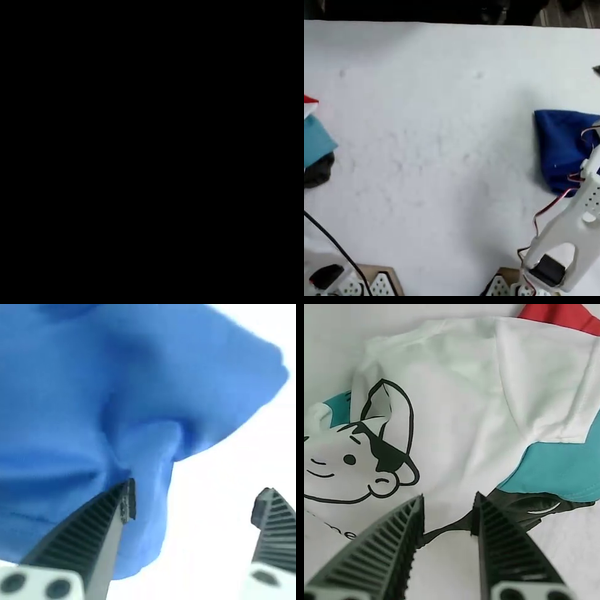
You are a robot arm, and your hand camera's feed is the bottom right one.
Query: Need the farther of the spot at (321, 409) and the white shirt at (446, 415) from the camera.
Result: The spot at (321, 409)
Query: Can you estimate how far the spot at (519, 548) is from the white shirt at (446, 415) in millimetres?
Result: 121mm
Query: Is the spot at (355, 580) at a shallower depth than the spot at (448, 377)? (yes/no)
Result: Yes
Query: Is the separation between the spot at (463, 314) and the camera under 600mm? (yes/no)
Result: Yes
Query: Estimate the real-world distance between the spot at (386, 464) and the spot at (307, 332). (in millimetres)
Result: 229mm
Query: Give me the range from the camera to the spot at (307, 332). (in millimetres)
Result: 320mm
